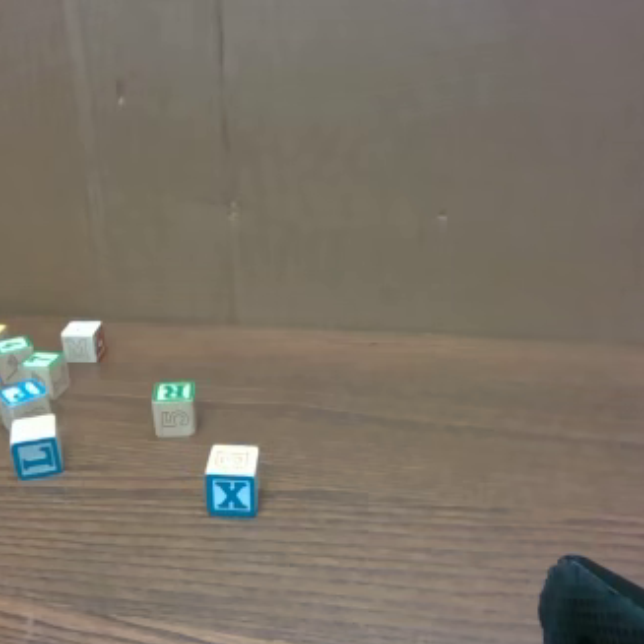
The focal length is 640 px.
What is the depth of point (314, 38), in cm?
52.6
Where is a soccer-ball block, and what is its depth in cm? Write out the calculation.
Location: (174, 392)
Opposite edges: (174, 383), (174, 436)
Size in pixels = 436 - 383 = 53 px
Actual size ~ 3.9 cm
Distance from the camera = focal length * actual size / size in pixels = 640 * 3.9 / 53 = 47.1 cm
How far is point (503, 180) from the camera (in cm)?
53.8
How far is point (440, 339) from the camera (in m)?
0.599
